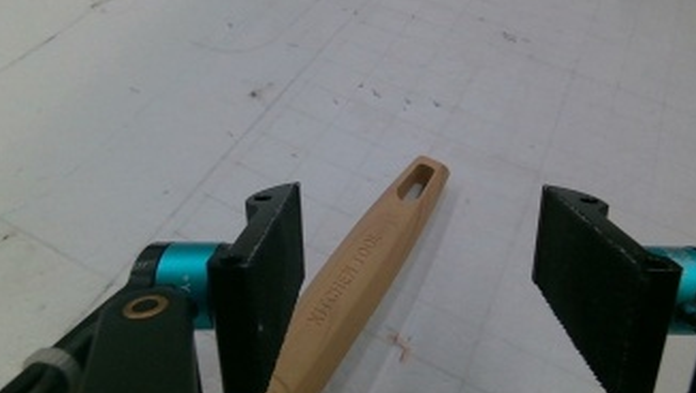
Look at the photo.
i need the depth for point 654,118
Write numbers in words.
twenty-two centimetres
camera distance: point 195,180 less than point 690,80?
yes
Checking: how far is point 310,169 from point 628,225? Write numbers in words.
fourteen centimetres
Give the depth of point 628,225 relative to the camera. Write numbers in words.
nineteen centimetres
